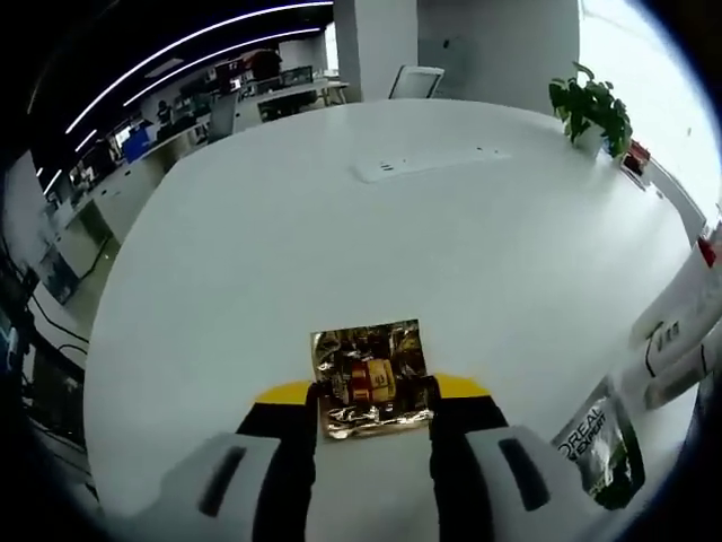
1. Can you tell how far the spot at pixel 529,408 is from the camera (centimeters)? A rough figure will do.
11 cm
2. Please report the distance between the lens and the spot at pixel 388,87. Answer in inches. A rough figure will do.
81 in
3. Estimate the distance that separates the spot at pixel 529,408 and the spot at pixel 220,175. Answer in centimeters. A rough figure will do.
54 cm
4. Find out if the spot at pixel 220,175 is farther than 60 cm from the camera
nope
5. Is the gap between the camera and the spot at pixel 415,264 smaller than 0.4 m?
yep
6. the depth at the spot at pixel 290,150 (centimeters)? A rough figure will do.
40 cm
